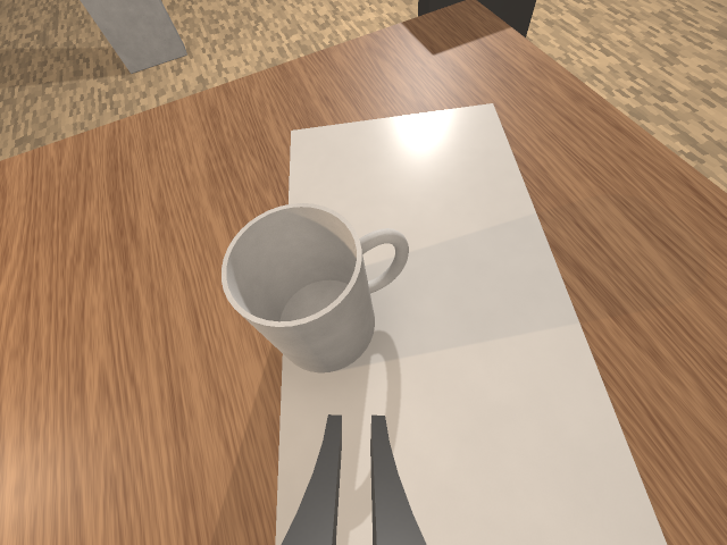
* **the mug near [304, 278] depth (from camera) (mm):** 303
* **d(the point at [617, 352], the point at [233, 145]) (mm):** 433
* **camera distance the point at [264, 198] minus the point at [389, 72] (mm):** -84
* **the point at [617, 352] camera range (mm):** 265
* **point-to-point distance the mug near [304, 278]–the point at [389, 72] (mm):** 319
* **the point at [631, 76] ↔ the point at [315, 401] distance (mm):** 1947
